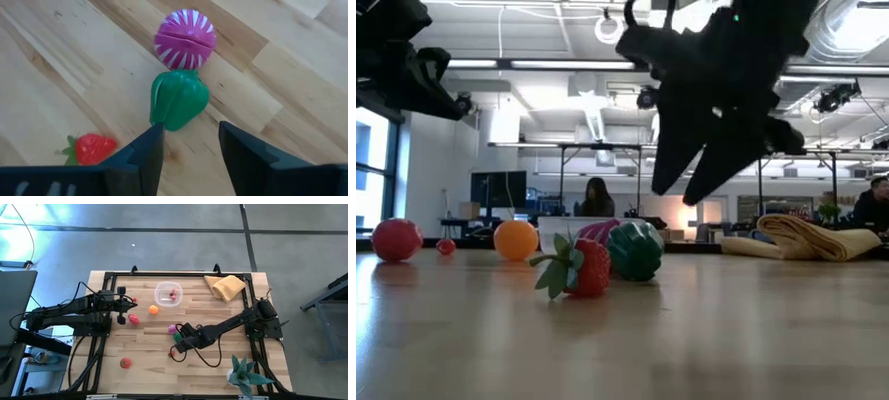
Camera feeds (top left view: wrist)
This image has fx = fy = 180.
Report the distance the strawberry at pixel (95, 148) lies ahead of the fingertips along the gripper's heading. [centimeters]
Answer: 4.1
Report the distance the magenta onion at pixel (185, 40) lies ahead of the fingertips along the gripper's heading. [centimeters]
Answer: 5.5
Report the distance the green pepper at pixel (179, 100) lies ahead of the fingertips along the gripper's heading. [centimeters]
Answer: 3.6
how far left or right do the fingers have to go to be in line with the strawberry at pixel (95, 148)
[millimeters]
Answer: 87 left
